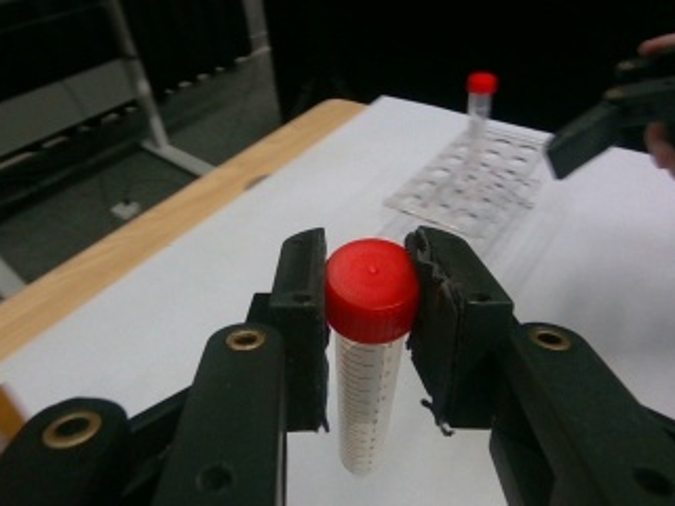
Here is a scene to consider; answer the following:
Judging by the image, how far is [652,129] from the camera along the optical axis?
24.8 cm

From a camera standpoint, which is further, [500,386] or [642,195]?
[642,195]

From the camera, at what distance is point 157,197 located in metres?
1.624

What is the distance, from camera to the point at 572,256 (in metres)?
0.408

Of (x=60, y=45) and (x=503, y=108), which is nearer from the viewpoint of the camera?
(x=503, y=108)

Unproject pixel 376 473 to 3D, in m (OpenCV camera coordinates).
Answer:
(0.024, 0.134, 0.278)

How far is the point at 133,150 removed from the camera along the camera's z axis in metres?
1.903

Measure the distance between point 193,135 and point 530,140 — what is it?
1785 mm

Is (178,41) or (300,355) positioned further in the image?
(178,41)

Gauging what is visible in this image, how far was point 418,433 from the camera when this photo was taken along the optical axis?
295 millimetres

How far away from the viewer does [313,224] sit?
0.465 m

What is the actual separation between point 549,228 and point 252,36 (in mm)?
2606

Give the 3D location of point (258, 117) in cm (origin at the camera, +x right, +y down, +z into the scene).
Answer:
(-35.6, -61.1, 205.2)

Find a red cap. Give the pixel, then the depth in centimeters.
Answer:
[372,296], 8.3 centimeters

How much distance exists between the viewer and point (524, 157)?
15.81 inches

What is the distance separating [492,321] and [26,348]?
0.409m

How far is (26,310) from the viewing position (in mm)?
425

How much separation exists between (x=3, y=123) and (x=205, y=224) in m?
1.375
